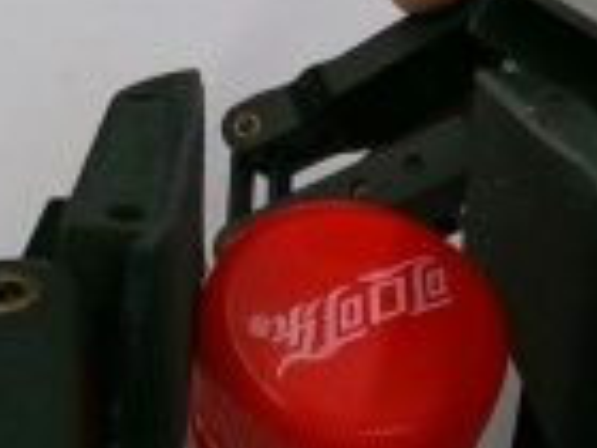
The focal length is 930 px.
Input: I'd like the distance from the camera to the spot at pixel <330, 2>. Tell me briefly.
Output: Roughly 39.3 cm from the viewpoint.
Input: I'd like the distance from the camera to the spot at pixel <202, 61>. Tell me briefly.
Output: Roughly 35.7 cm from the viewpoint.
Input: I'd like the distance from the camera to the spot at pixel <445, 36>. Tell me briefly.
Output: Roughly 16.2 cm from the viewpoint.
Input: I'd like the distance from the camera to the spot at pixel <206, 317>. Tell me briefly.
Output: Roughly 9.4 cm from the viewpoint.
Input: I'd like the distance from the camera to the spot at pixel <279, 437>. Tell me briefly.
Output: Roughly 8.7 cm from the viewpoint.
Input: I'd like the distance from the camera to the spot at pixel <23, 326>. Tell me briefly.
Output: Roughly 7.0 cm from the viewpoint.
